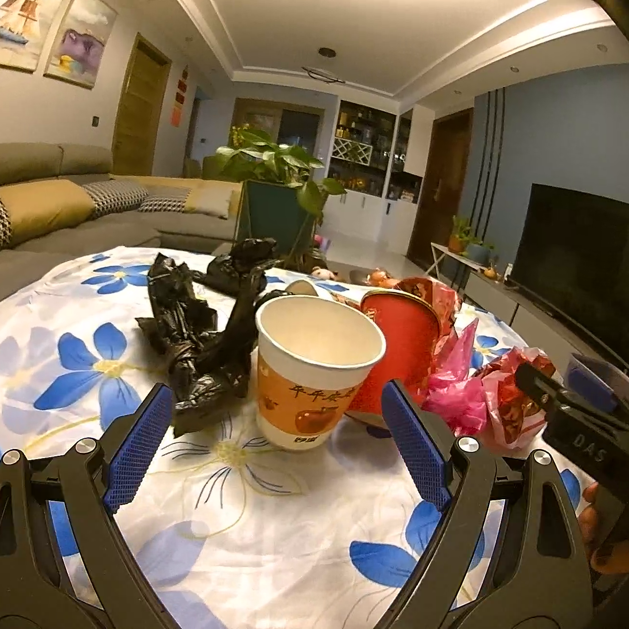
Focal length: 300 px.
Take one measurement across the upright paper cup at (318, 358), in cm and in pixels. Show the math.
Real size ≈ 9.2 cm
Edge pixels: (312, 448), (323, 299)
Apparent size = sqrt((323 - 312)^2 + (448 - 299)^2) = 149 px
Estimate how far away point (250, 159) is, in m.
0.520
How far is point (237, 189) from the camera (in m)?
2.051
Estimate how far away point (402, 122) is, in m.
3.818
